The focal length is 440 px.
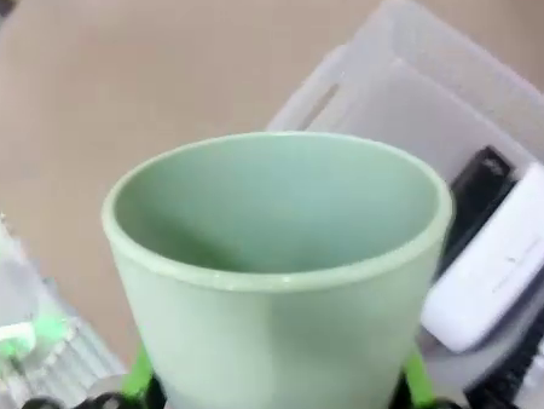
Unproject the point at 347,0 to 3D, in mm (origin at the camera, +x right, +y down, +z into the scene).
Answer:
(74, -195, 383)

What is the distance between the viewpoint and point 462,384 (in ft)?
0.76

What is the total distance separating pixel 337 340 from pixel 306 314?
1.1 cm

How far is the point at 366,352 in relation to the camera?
0.293 feet

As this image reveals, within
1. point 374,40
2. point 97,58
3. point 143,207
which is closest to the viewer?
point 143,207

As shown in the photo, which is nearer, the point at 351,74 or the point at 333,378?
the point at 333,378

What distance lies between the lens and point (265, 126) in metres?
0.38

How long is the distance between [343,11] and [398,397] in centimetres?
35.4

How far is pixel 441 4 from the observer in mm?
361

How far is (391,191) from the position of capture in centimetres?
12.7

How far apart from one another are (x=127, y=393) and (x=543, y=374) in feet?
1.09

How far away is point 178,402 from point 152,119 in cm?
34.6

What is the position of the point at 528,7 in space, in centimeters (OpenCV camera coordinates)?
(24.9, -18.8, 33.9)

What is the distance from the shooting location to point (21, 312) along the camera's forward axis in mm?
527

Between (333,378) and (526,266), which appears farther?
(526,266)

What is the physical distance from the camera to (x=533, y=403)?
0.954 feet

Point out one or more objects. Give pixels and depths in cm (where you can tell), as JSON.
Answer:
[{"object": "black stapler", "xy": [475, 182], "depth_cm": 29.2}, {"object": "basket", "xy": [348, 68], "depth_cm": 31.7}, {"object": "cup", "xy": [277, 272]}, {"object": "small white box", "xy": [501, 260], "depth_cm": 25.3}]

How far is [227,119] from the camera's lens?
39.3 centimetres
